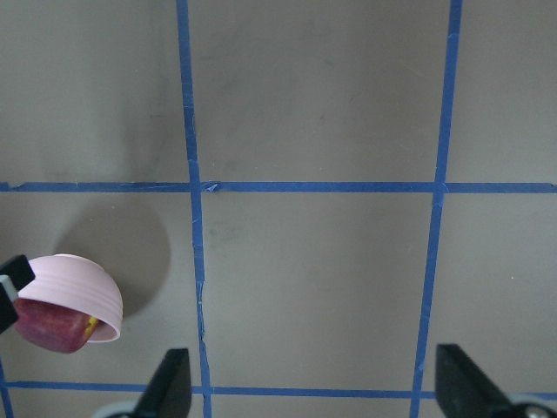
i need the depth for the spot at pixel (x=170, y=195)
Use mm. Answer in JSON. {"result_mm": 399}
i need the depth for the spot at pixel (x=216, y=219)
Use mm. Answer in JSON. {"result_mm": 404}
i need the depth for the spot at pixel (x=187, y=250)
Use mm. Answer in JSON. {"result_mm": 414}
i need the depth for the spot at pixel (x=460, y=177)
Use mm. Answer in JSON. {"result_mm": 382}
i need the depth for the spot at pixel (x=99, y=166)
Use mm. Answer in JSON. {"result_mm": 394}
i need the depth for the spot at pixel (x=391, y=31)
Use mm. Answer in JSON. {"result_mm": 351}
